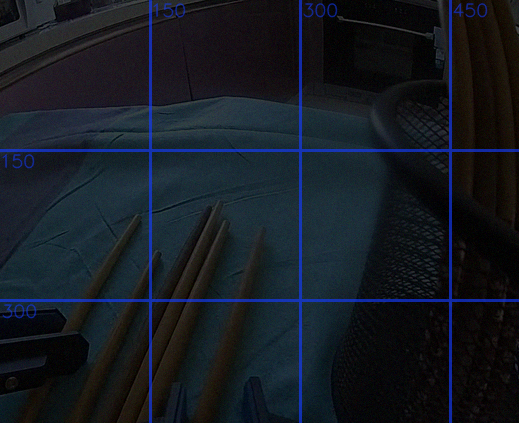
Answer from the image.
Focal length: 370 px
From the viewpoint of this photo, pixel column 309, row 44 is 2.16 metres away.
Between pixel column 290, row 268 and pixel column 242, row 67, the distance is 1.43 metres.
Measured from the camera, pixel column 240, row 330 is 0.14 metres away.
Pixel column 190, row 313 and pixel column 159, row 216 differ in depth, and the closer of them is pixel column 190, row 313.
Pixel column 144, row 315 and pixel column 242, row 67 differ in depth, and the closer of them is pixel column 144, row 315.
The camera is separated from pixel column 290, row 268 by 0.16 metres.
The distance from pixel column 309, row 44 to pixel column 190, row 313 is 2.33 metres.
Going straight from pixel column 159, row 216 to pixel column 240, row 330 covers 0.09 metres.
